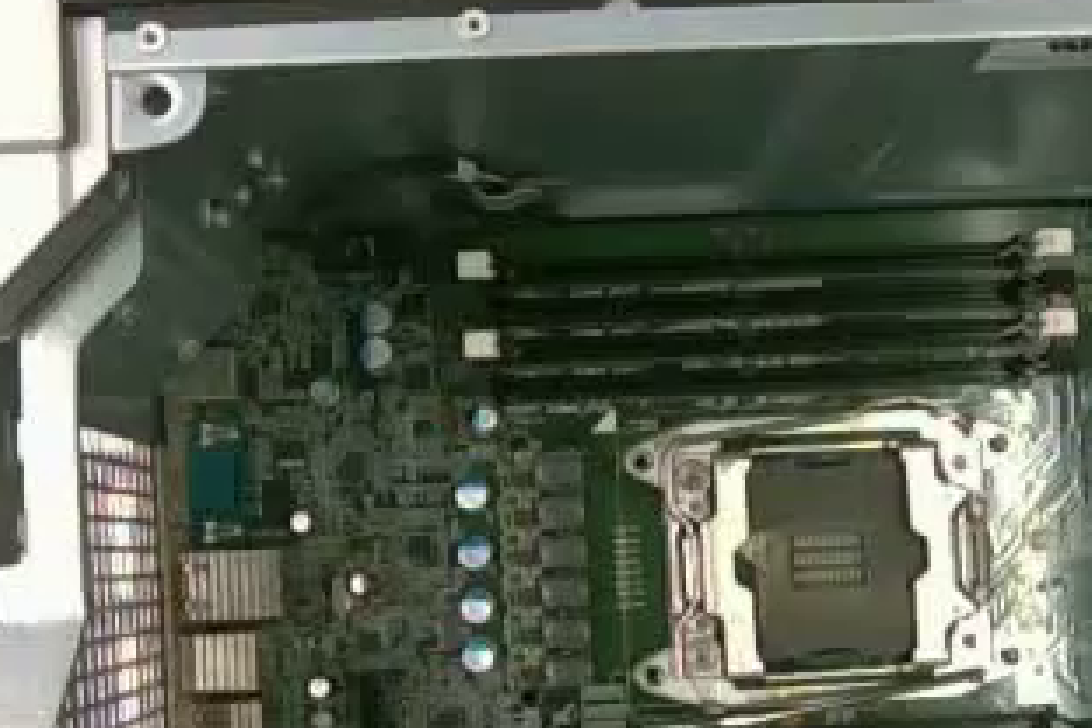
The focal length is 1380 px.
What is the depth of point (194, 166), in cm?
25.3
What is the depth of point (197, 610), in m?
0.328
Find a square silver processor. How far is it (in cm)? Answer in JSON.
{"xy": [827, 540], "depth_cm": 35.9}
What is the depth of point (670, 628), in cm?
35.9
